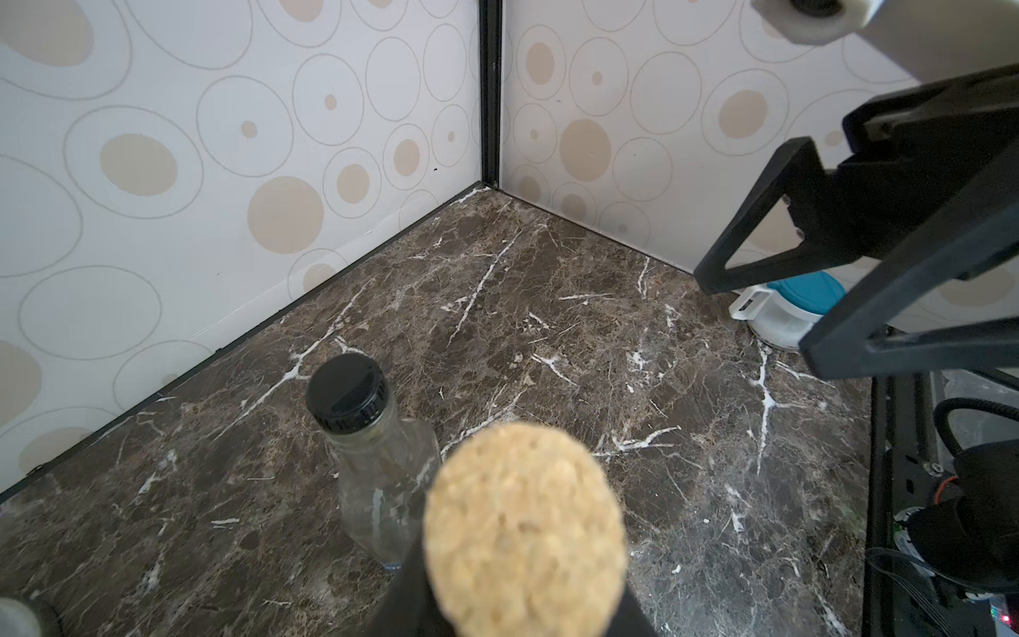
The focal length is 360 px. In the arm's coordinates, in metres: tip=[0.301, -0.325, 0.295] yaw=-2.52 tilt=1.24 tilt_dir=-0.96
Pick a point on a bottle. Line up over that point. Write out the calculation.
Bottle: at (383, 447)
Going straight down, the gripper lands at: (505, 518)
Offset right in the picture ≈ -0.052 m
Offset up in the picture ≈ 0.040 m
Picture right, in the arm's axes = (cos(yaw), sin(yaw)) = (cos(-2.52), sin(-2.52)) = (-0.813, -0.582)
Picture up, in the arm's axes = (-sin(yaw), cos(yaw)) = (0.582, -0.813)
Move = offset right × picture right + offset up × picture up = -0.052 × (-0.813, -0.582) + 0.040 × (0.582, -0.813) = (0.066, -0.002) m
New position = tip + move = (0.301, -0.325) + (0.066, -0.002) = (0.367, -0.327) m
Distance to move = √(0.066² + (-0.002)²) = 0.066 m
Already lined up (within 0.02 m)? 0.066 ≥ 0.02, so no
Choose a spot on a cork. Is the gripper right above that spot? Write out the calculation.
Cork: at (553, 547)
Going straight down, the gripper lands at: (505, 518)
Offset right in the picture ≈ 0.008 m
Offset up in the picture ≈ -0.014 m
Picture right, in the arm's axes = (cos(yaw), sin(yaw)) = (cos(-2.52), sin(-2.52)) = (-0.813, -0.582)
Picture up, in the arm's axes = (-sin(yaw), cos(yaw)) = (0.582, -0.813)
Move = offset right × picture right + offset up × picture up = 0.008 × (-0.813, -0.582) + (-0.014) × (0.582, -0.813) = (-0.015, 0.007) m
New position = tip + move = (0.301, -0.325) + (-0.015, 0.007) = (0.286, -0.318) m
Distance to move = √((-0.015)² + 0.007²) = 0.017 m
Lined up (within 0.02 m)? 0.017 < 0.02, so yes
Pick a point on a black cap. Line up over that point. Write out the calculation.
Black cap: at (348, 390)
Going straight down, the gripper lands at: (505, 518)
Offset right in the picture ≈ -0.060 m
Offset up in the picture ≈ 0.045 m
Picture right, in the arm's axes = (cos(yaw), sin(yaw)) = (cos(-2.52), sin(-2.52)) = (-0.813, -0.582)
Picture up, in the arm's axes = (-sin(yaw), cos(yaw)) = (0.582, -0.813)
Move = offset right × picture right + offset up × picture up = -0.060 × (-0.813, -0.582) + 0.045 × (0.582, -0.813) = (0.075, -0.002) m
New position = tip + move = (0.301, -0.325) + (0.075, -0.002) = (0.376, -0.327) m
Distance to move = √(0.075² + (-0.002)²) = 0.075 m
Already lined up (within 0.02 m)? 0.075 ≥ 0.02, so no
